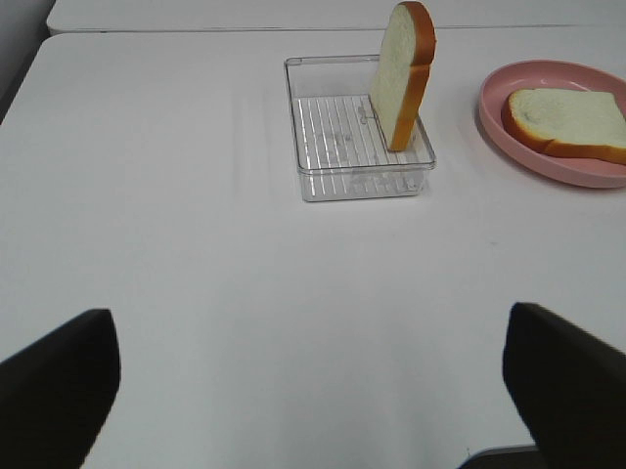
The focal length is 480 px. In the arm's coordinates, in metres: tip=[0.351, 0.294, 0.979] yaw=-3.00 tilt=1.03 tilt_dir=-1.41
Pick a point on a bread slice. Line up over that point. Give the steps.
Bread slice: at (407, 49)
Where the gripper would land: below the image
Gap right in the image ≈ 0.093 m
Gap up in the image ≈ 0.359 m
Image right, in the arm's axes = (cos(yaw), sin(yaw)) = (cos(-3.00), sin(-3.00)) = (-0.990, -0.141)
Image up, in the arm's axes = (-sin(yaw), cos(yaw)) = (0.141, -0.990)
Move = gap right * image right + gap up * image up = 0.093 * (-0.990, -0.141) + 0.359 * (0.141, -0.990) = (-0.041, -0.369) m
Goal = tip + move = (0.351, 0.294) + (-0.041, -0.369) = (0.310, -0.075) m
Distance to move = sqrt((-0.041)^2 + (-0.369)^2) = 0.371 m
Lined up before the move (within 0.02 m)? 0.371 >= 0.02, so no
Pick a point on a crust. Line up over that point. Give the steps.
Crust: at (424, 29)
Where the gripper would land: below the image
Gap right in the image ≈ 0.104 m
Gap up in the image ≈ 0.355 m
Image right, in the arm's axes = (cos(yaw), sin(yaw)) = (cos(-3.00), sin(-3.00)) = (-0.990, -0.141)
Image up, in the arm's axes = (-sin(yaw), cos(yaw)) = (0.141, -0.990)
Move = gap right * image right + gap up * image up = 0.104 * (-0.990, -0.141) + 0.355 * (0.141, -0.990) = (-0.053, -0.366) m
Goal = tip + move = (0.351, 0.294) + (-0.053, -0.366) = (0.298, -0.072) m
Distance to move = sqrt((-0.053)^2 + (-0.366)^2) = 0.370 m
Lined up before the move (within 0.02 m)? 0.370 >= 0.02, so no
